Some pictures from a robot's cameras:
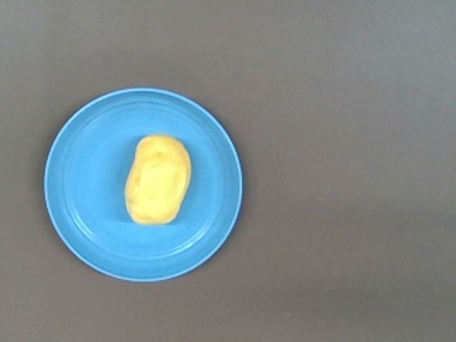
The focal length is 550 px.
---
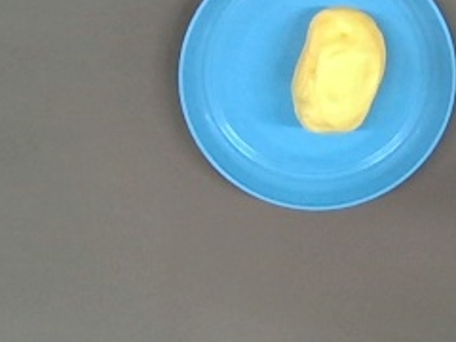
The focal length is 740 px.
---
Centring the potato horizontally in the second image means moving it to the left.
